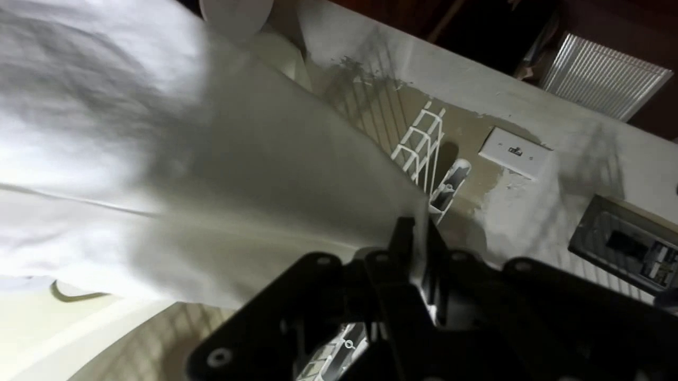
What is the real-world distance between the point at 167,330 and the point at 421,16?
283.2 cm

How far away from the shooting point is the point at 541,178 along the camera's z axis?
702 mm

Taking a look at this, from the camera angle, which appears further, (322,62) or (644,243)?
(322,62)

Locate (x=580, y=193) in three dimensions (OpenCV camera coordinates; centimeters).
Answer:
(42.0, 0.1, 68.2)

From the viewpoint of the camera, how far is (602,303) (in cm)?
10.2

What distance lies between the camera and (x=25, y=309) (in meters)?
0.405

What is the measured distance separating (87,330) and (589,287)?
0.499 metres

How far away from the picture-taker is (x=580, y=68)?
398.8 centimetres

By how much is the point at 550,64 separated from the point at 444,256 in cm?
510.2

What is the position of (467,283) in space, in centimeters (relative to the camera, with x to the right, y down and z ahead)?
(3.5, 2.5, 10.8)

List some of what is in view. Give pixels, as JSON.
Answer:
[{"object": "cloth", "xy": [275, 159]}]

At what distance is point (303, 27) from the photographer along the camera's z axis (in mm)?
927

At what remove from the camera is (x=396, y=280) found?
0.110 m

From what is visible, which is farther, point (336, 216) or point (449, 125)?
point (449, 125)

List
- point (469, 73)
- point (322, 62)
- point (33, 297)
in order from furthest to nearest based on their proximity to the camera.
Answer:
point (322, 62), point (469, 73), point (33, 297)

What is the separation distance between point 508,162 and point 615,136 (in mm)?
194

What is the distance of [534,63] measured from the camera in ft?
14.365

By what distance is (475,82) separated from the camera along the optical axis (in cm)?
79.4
